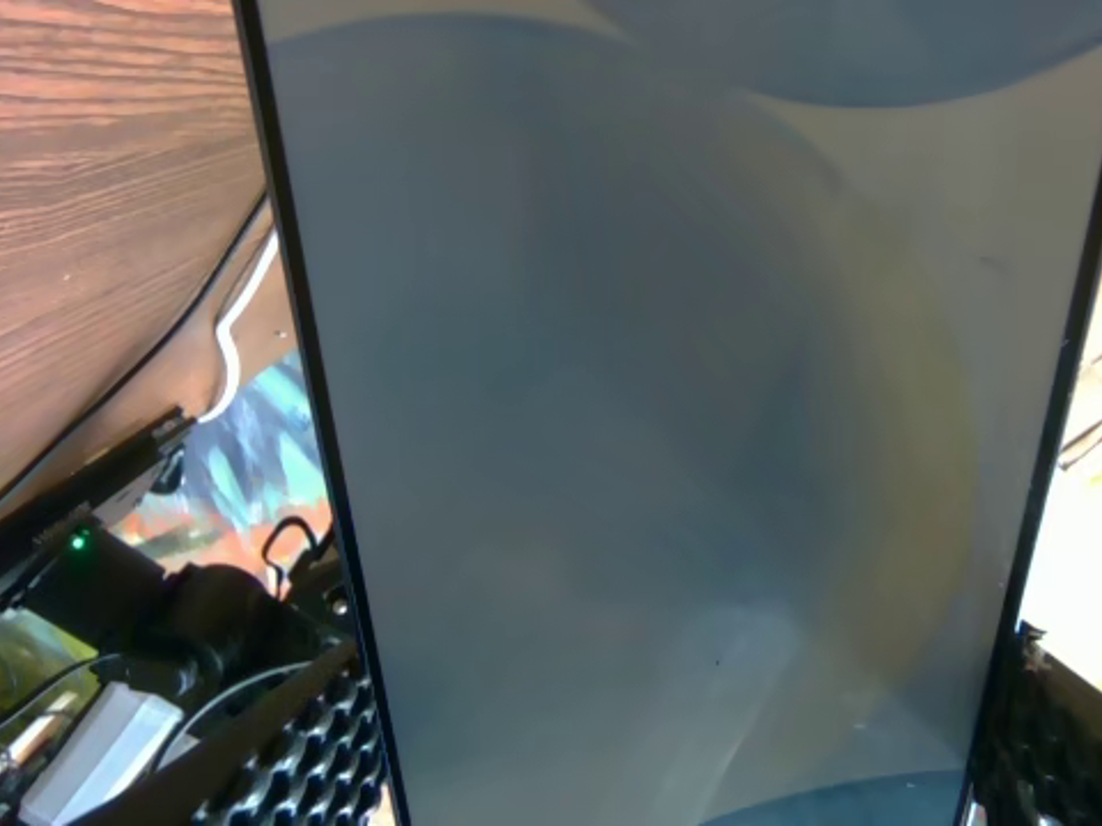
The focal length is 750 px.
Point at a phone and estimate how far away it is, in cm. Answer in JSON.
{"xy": [692, 232], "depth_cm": 6.9}
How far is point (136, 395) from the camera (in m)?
0.50
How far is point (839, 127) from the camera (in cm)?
6.5
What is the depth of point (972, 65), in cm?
6.3
